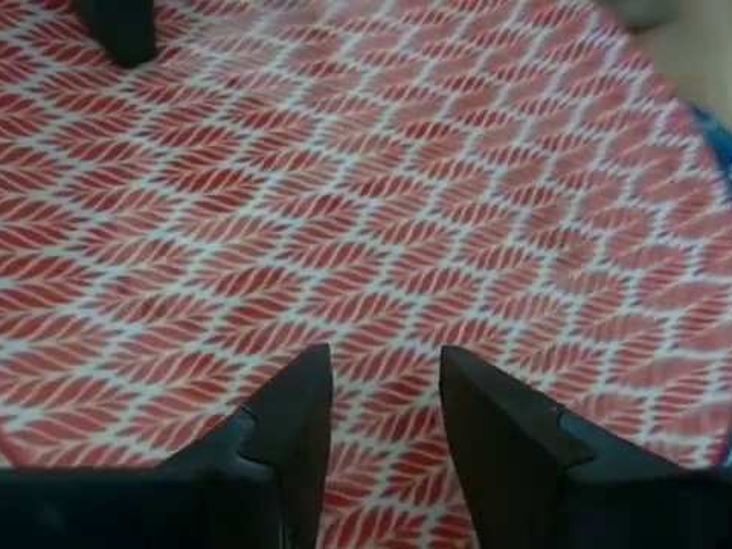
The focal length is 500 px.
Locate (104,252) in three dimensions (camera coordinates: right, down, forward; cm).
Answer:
(-6.1, -0.5, 11.2)

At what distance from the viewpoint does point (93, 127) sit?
120mm

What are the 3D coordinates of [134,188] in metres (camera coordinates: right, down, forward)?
(-0.058, -0.021, 0.120)

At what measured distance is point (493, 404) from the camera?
0.077 m

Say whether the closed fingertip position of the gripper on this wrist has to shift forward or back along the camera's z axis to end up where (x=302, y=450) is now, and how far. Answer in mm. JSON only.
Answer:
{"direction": "back", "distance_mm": 41}

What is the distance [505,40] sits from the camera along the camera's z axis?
0.508 feet

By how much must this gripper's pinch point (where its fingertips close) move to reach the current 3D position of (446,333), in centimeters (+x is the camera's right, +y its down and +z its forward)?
(1.5, -0.6, 1.4)

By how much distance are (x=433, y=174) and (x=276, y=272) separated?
0.054 meters

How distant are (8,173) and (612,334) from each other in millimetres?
149

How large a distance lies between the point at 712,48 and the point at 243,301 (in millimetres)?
238

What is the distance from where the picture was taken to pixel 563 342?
12.6 cm

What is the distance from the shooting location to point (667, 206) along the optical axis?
5.57 inches

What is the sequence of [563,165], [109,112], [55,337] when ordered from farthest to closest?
[563,165]
[109,112]
[55,337]

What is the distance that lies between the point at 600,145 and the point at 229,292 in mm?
114

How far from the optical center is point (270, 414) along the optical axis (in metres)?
0.071

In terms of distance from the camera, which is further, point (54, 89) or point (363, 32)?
point (363, 32)

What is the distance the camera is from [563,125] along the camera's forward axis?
0.494ft

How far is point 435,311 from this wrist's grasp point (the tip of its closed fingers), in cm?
2.3

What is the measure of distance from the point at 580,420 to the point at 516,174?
0.090m

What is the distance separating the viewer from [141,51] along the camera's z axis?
12.8cm

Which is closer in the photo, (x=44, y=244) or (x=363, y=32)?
(x=44, y=244)

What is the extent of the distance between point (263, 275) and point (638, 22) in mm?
223

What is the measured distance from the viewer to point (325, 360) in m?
0.096

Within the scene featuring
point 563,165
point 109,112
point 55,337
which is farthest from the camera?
point 563,165

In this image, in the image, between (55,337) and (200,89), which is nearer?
(55,337)

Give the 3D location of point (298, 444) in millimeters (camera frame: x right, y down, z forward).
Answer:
(-9, 22, 65)

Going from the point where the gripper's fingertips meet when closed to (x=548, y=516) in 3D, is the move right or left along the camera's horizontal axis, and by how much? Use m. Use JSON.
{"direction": "right", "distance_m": 0.018}
